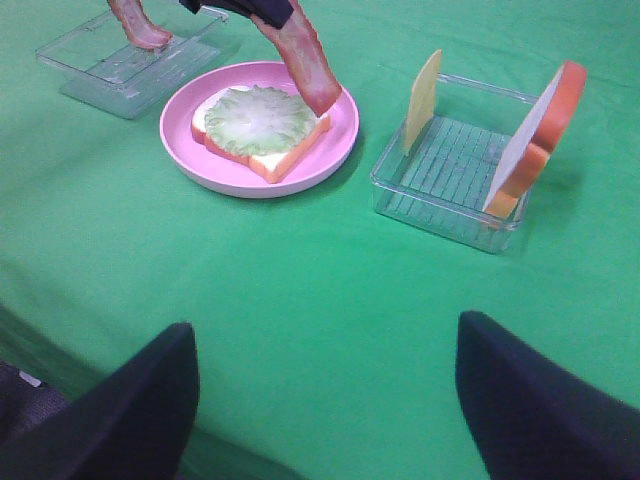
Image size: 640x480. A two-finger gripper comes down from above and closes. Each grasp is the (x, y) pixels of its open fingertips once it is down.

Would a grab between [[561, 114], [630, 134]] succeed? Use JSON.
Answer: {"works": false, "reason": "finger_hits_object"}

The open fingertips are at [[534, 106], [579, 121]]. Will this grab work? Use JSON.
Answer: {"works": true}

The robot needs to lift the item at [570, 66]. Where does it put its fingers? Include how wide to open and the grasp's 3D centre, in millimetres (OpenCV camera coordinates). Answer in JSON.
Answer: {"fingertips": [[531, 103], [585, 118]], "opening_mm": 43, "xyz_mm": [196, -92, 417]}

